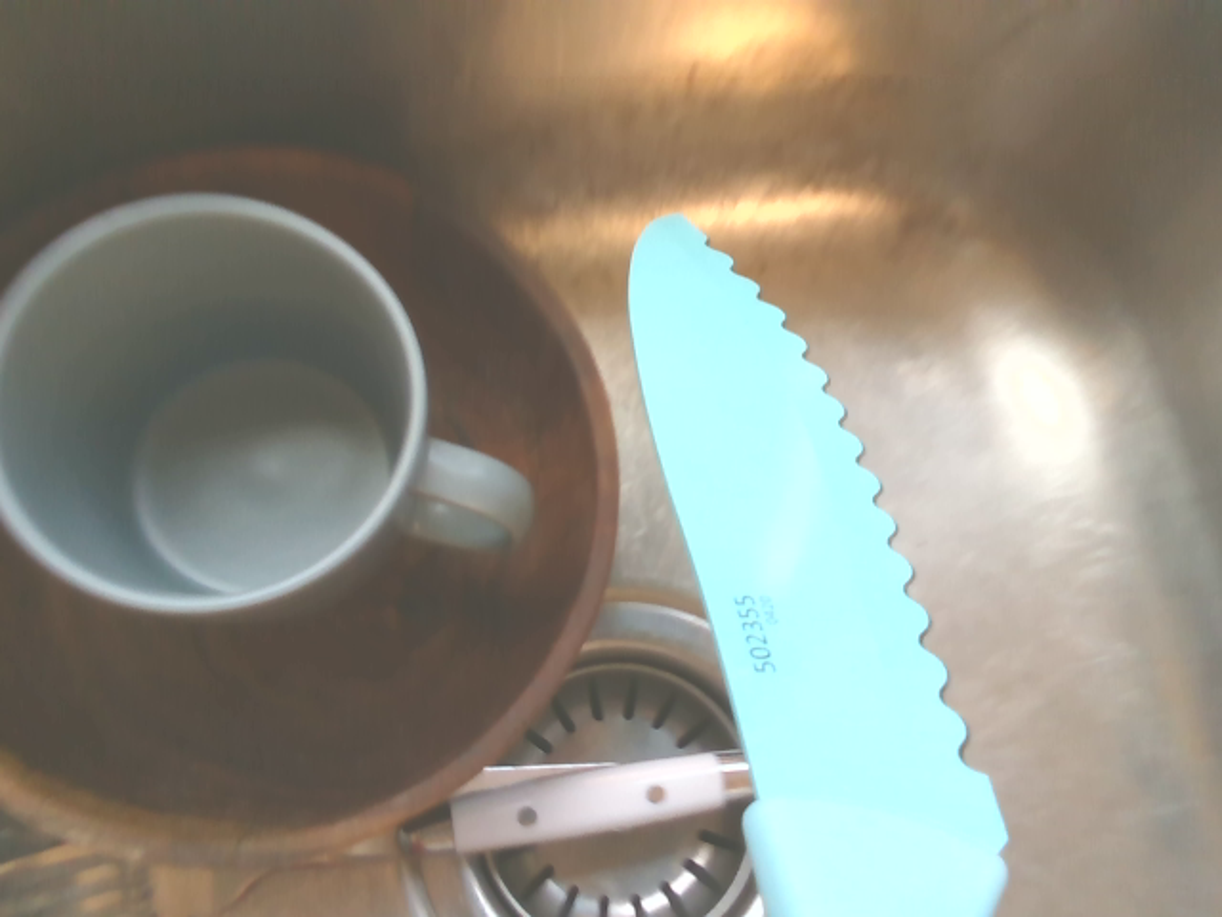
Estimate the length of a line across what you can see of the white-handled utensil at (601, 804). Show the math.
Physical span: about 1.7 cm
Opposite edges: (595, 766), (606, 834)
Apparent span = sqrt((606 - 595)^2 + (834 - 766)^2) = 69 px
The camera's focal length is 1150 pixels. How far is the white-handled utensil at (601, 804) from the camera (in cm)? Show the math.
Distance = focal length * physical span / apparent span = 1150 * 1.7 / 69 = 28.3 cm
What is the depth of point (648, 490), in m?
0.337
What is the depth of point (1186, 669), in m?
0.330
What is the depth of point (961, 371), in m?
0.355
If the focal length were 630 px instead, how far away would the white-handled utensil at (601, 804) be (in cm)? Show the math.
Distance = focal length * physical span / apparent span = 630 * 1.7 / 69 = 15.5 cm
